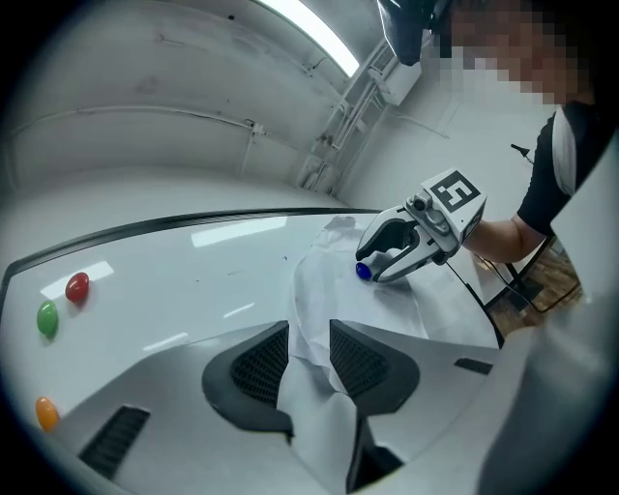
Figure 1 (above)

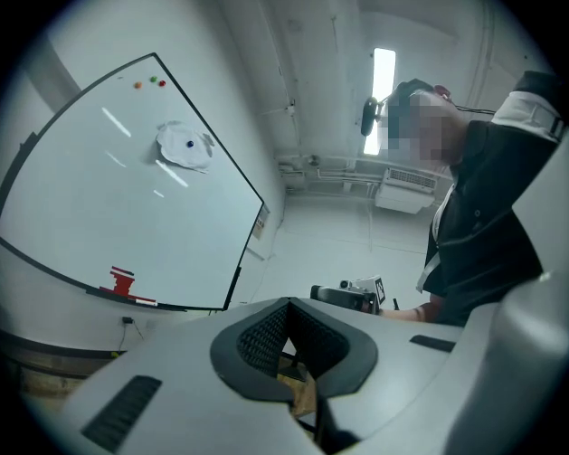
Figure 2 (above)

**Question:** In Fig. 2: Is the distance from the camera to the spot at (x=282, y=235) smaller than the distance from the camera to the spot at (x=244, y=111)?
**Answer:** No.

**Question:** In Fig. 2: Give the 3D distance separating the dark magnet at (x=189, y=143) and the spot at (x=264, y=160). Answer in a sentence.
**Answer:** As the crow flies, the dark magnet at (x=189, y=143) to the spot at (x=264, y=160) is 1.57 metres.

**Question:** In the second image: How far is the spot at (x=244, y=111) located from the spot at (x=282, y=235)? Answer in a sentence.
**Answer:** The segment joining the spot at (x=244, y=111) and the spot at (x=282, y=235) has a length of 2.05 metres.

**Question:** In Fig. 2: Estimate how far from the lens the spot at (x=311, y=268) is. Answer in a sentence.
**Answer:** The z-distance from the camera to the spot at (x=311, y=268) is 2.16 metres.

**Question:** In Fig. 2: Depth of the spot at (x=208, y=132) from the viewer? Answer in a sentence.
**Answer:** Seen from the camera, the spot at (x=208, y=132) lies at a depth of 0.60 metres.

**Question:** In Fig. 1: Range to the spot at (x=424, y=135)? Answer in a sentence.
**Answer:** Measured from the camera, the spot at (x=424, y=135) is 1.46 metres away.

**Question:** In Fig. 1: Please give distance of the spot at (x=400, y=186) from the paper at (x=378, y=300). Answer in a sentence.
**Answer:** Taking depth into account, the spot at (x=400, y=186) and the paper at (x=378, y=300) are 2.29 metres apart.

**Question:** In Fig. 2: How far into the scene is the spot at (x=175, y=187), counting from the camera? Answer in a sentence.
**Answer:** The distance from the camera to the spot at (x=175, y=187) comes out to 0.51 metres.

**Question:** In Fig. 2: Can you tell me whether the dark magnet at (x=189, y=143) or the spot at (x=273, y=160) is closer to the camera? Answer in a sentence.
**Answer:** Of the two, the dark magnet at (x=189, y=143) and the spot at (x=273, y=160), the one nearest the camera is the dark magnet at (x=189, y=143).

